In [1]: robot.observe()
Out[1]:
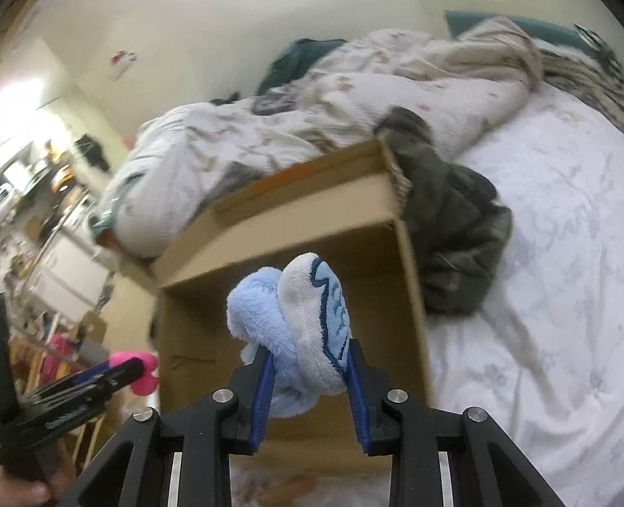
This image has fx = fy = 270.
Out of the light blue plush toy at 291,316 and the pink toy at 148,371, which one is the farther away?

the pink toy

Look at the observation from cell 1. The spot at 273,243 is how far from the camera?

24.2 cm

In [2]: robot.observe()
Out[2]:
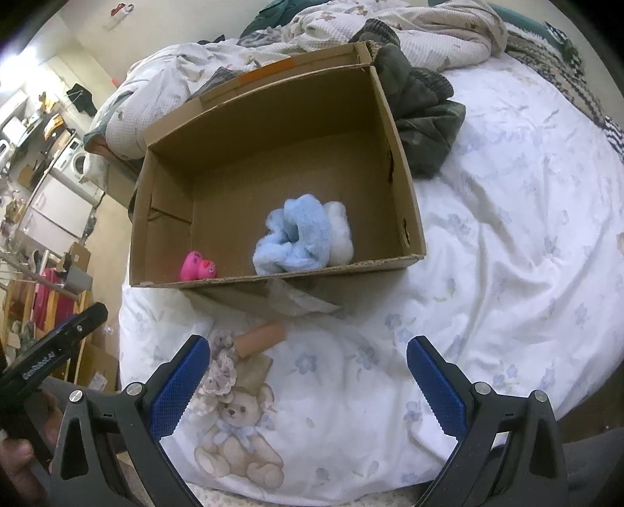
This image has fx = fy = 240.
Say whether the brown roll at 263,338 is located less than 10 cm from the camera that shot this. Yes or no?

no

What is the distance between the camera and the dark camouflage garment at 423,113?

22.3 cm

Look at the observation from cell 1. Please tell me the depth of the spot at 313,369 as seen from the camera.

10.2 cm

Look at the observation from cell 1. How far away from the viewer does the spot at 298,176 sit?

37.3 cm

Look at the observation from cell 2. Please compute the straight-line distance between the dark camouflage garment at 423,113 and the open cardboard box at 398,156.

15.0 cm

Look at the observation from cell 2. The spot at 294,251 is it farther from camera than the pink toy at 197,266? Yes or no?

no

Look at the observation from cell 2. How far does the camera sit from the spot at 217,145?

26.3 cm

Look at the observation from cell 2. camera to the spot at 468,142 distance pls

24.7 cm

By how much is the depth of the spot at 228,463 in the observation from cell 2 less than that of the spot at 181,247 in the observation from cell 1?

15.8 cm

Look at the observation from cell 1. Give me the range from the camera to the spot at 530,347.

18.8 cm

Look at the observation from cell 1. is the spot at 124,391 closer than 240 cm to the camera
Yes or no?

yes

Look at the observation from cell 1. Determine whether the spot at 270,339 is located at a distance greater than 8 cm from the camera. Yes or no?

yes

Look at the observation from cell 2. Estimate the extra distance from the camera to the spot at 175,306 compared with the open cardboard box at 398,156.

13.5 cm

